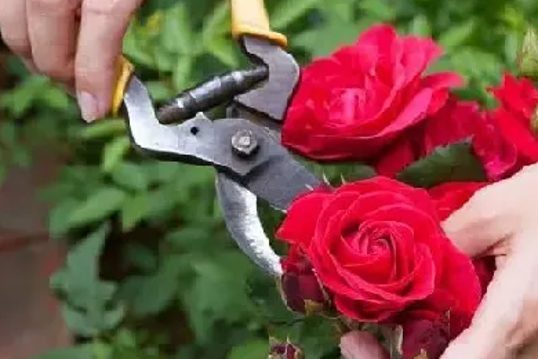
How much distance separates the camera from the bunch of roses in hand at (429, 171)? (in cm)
68.9 cm.

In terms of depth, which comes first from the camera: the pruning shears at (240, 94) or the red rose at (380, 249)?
The red rose.

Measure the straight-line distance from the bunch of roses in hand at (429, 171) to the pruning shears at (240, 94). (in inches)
4.3 in.

